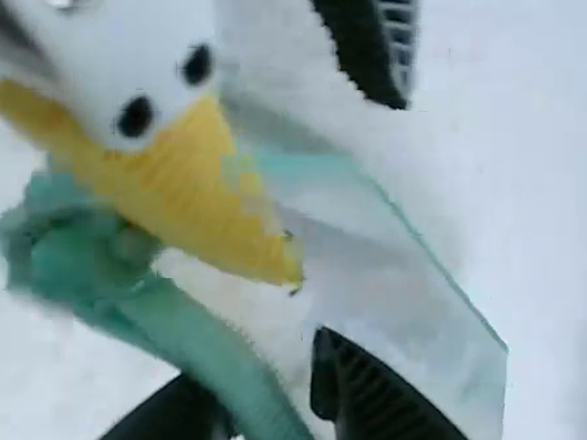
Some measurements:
How far do you reckon pixel <11, 396> is from pixel <120, 357>?
A: 4 centimeters B: 2 centimeters C: 1 centimeter D: 9 centimeters
A
In three-dimensional space, how far apart are pixel <328, 205> and pixel <573, 303>?
A: 11 centimeters B: 2 centimeters C: 23 centimeters D: 5 centimeters
C
Compare pixel <328, 205> with pixel <573, 303>: which one is closer to the camera?
A: pixel <573, 303> B: pixel <328, 205>
B
